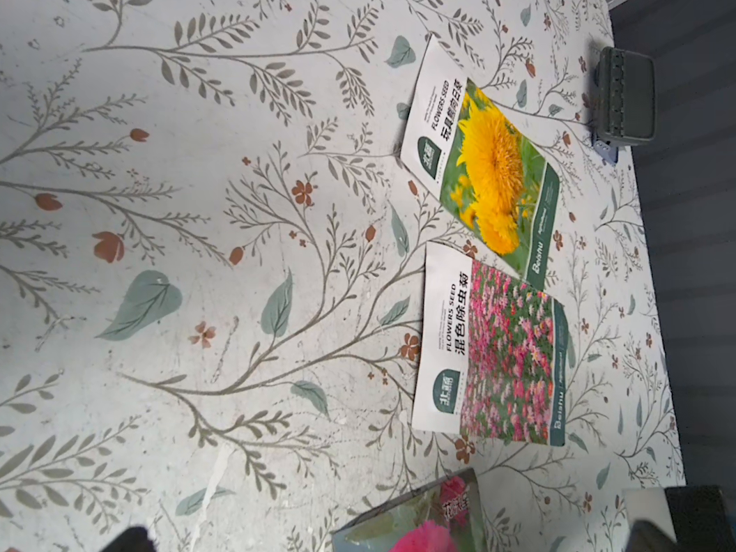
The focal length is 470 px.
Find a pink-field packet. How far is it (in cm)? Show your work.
Pixel: (495, 355)
Edge pixels: (487, 437), (503, 272)
Size in the image = √((503 - 487)² + (437 - 272)²) = 166 px
Actual size ≈ 11.3 cm
Depth = focal length × actual size / size in the image = 470 × 11.3 / 166 = 32.0 cm
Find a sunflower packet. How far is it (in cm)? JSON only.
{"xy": [490, 177], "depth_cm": 36.1}
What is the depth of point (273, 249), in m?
0.232
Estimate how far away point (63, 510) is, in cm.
16.4
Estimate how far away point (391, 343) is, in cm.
27.5
